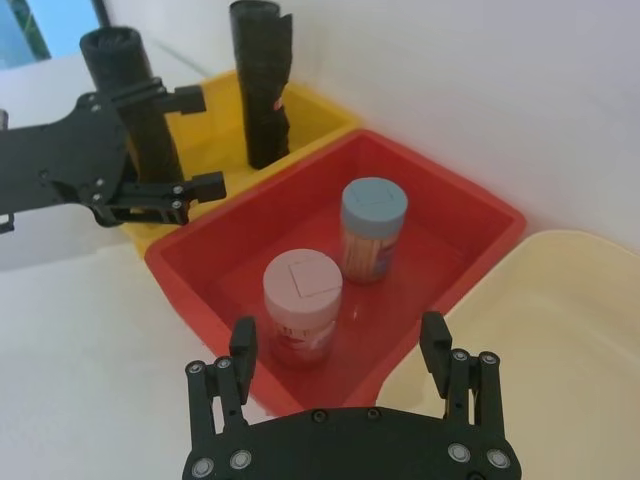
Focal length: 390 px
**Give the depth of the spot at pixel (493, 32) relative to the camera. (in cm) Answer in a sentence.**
In camera coordinates, the spot at pixel (493, 32) has a depth of 28.9cm.

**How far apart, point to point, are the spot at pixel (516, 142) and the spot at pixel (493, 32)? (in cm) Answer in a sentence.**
A string stretched from the spot at pixel (516, 142) to the spot at pixel (493, 32) would measure 8.6cm.

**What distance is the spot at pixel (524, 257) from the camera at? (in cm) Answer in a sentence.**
The spot at pixel (524, 257) appears at a camera distance of 29.0cm.

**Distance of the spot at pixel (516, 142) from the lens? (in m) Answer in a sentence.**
The z-distance from the camera to the spot at pixel (516, 142) is 0.316m.

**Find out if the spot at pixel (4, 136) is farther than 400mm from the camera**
no

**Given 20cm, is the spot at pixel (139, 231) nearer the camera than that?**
no

